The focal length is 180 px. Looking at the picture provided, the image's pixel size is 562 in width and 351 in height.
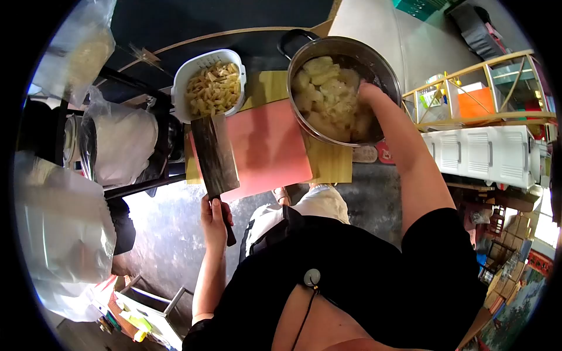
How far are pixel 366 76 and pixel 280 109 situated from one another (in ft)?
0.98

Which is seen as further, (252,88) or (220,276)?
(252,88)

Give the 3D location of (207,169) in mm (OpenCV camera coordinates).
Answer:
(-172, -24, 346)

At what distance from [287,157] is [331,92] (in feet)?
0.82

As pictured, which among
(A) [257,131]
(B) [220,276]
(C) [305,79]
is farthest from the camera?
(A) [257,131]

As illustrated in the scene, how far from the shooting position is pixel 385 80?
16.63 inches

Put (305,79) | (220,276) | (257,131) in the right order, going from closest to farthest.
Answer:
(220,276)
(305,79)
(257,131)

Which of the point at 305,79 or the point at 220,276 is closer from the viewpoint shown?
the point at 220,276

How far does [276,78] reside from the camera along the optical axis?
551 mm

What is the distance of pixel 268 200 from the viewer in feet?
4.20

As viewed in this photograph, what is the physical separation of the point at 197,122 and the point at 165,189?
3.954ft

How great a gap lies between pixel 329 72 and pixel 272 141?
0.29 meters

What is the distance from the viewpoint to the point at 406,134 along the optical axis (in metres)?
0.29

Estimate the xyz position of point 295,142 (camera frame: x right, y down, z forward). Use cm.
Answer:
(1.8, -12.3, 57.1)

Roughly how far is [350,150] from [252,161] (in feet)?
1.08

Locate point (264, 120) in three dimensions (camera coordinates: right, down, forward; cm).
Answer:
(-8.3, -19.4, 55.7)

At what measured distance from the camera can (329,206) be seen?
56.5 cm

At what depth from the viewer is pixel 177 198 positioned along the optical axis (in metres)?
1.22

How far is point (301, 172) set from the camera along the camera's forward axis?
0.58 metres

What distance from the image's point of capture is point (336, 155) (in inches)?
23.13

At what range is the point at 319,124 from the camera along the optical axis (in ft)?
1.61

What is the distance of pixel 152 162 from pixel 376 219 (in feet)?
4.79
